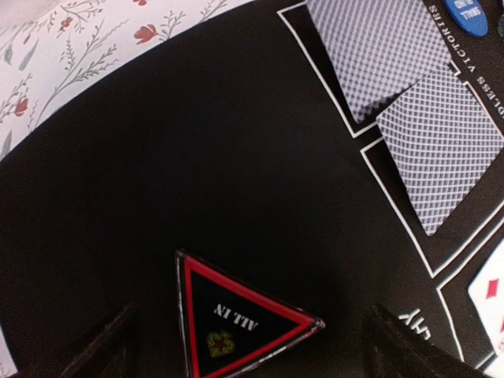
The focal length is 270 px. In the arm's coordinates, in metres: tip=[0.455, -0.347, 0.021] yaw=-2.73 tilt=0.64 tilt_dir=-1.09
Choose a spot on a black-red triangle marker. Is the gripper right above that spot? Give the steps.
Black-red triangle marker: pixel (235, 327)
Where the gripper would land: (251, 314)
Offset right in the picture ≈ -0.007 m
Offset up in the picture ≈ -0.006 m
Picture right, in the arm's axes = (cos(yaw), sin(yaw)) = (cos(-2.73), sin(-2.73)) = (-0.916, -0.400)
Picture up, in the arm's axes = (-sin(yaw), cos(yaw)) = (0.400, -0.916)
Move = offset right × picture right + offset up × picture up = -0.007 × (-0.916, -0.400) + (-0.006) × (0.400, -0.916) = (0.004, 0.008) m
Target = tip + move = (0.455, -0.347) + (0.004, 0.008) = (0.459, -0.339) m
Distance to move = √(0.004² + 0.008²) = 0.009 m
Lined up (within 0.02 m)? 0.009 < 0.02, so yes
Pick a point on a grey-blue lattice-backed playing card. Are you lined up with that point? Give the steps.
Grey-blue lattice-backed playing card: pixel (442, 138)
Where the gripper would land: (251, 314)
Offset right in the picture ≈ 0.098 m
Offset up in the picture ≈ 0.078 m
Picture right, in the arm's axes = (cos(yaw), sin(yaw)) = (cos(-2.73), sin(-2.73)) = (-0.916, -0.400)
Picture up, in the arm's axes = (-sin(yaw), cos(yaw)) = (0.400, -0.916)
Move = offset right × picture right + offset up × picture up = 0.098 × (-0.916, -0.400) + 0.078 × (0.400, -0.916) = (-0.059, -0.111) m
Target = tip + move = (0.455, -0.347) + (-0.059, -0.111) = (0.396, -0.458) m
Distance to move = √((-0.059)² + (-0.111)²) = 0.126 m
Lined up (within 0.02 m)? 0.126 ≥ 0.02, so no
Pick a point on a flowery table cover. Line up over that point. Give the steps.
Flowery table cover: pixel (57, 54)
Where the gripper would land: (251, 314)
Offset right in the picture ≈ -0.141 m
Offset up in the picture ≈ 0.153 m
Picture right, in the arm's axes = (cos(yaw), sin(yaw)) = (cos(-2.73), sin(-2.73)) = (-0.916, -0.400)
Picture up, in the arm's axes = (-sin(yaw), cos(yaw)) = (0.400, -0.916)
Move = offset right × picture right + offset up × picture up = -0.141 × (-0.916, -0.400) + 0.153 × (0.400, -0.916) = (0.190, -0.084) m
Target = tip + move = (0.455, -0.347) + (0.190, -0.084) = (0.645, -0.431) m
Distance to move = √(0.190² + (-0.084)²) = 0.208 m
Lined up before moving (within 0.02 m)? 0.208 ≥ 0.02, so no
